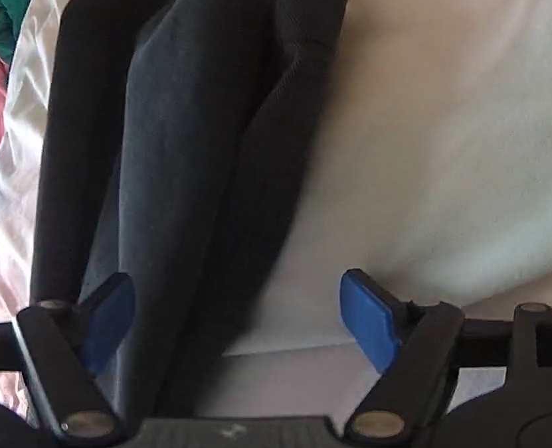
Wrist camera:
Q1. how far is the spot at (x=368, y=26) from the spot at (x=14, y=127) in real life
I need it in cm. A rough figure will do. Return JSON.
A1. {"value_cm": 47}

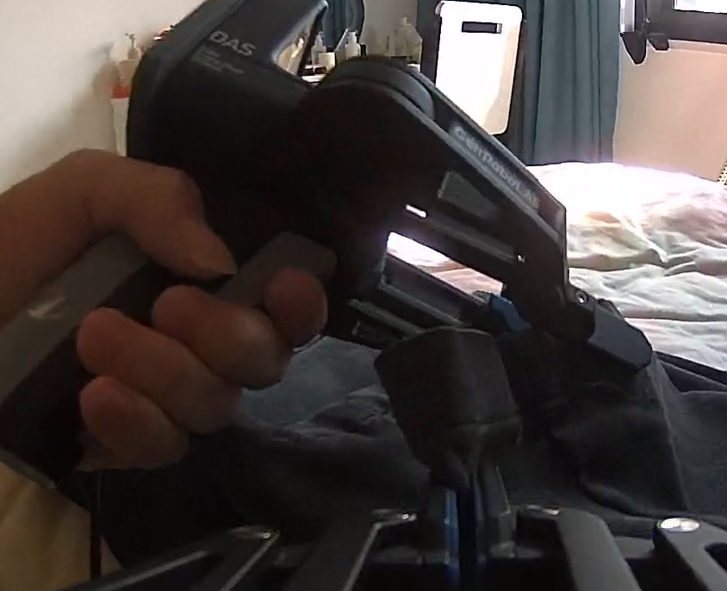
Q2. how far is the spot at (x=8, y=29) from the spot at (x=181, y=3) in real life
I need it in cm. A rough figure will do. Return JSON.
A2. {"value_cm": 49}

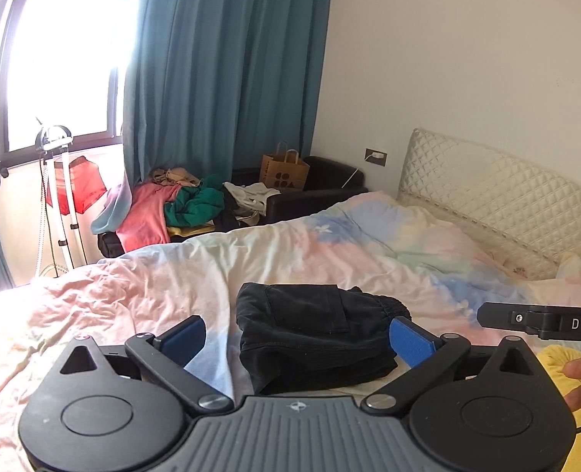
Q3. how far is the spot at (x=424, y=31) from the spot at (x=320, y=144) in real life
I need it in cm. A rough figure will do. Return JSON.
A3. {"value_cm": 119}

